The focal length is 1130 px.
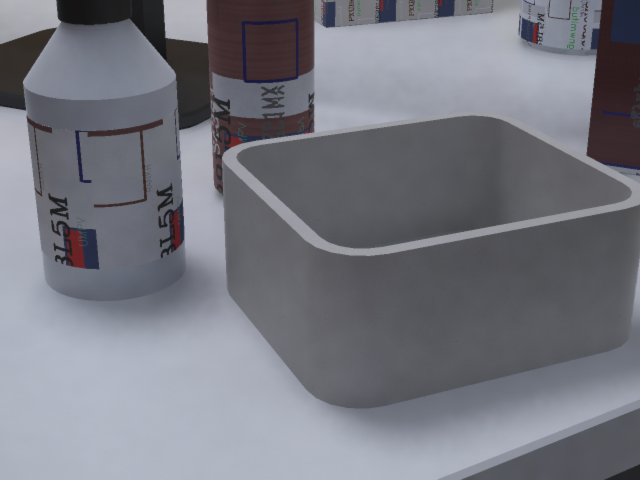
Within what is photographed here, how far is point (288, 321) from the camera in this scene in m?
0.421

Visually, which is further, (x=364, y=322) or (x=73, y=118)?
(x=73, y=118)

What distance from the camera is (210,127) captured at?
693mm

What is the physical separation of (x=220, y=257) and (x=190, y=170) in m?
0.117

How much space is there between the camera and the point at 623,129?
24.03 inches

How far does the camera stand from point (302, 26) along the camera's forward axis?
54.7 centimetres

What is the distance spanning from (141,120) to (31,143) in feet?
0.165

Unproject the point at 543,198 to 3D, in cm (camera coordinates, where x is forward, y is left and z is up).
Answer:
(49.4, -9.8, 1.8)

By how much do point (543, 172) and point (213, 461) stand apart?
20.4 cm

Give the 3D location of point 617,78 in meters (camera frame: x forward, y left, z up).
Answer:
(0.602, -0.158, 0.086)

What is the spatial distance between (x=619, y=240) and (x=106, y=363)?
7.86 inches

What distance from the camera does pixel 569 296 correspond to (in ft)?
1.384

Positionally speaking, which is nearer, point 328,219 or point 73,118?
point 73,118

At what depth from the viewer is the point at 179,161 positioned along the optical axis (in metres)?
0.487

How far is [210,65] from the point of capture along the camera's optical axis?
0.562 meters

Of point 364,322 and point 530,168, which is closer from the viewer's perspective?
point 364,322

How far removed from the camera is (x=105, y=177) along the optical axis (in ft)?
1.502
